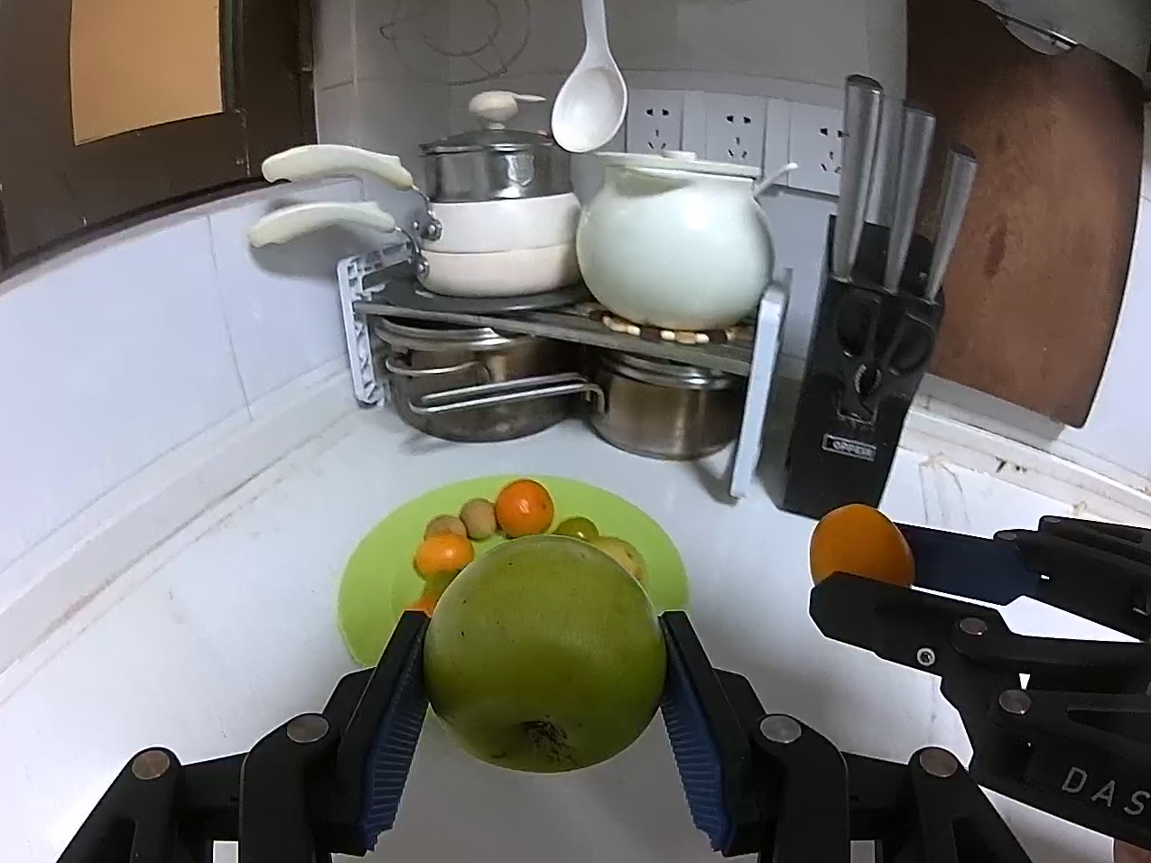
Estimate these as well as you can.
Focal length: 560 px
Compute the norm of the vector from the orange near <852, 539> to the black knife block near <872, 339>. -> 241 millimetres
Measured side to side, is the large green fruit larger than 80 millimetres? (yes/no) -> no
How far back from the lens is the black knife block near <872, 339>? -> 311 millimetres
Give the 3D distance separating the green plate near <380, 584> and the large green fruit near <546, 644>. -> 281 millimetres
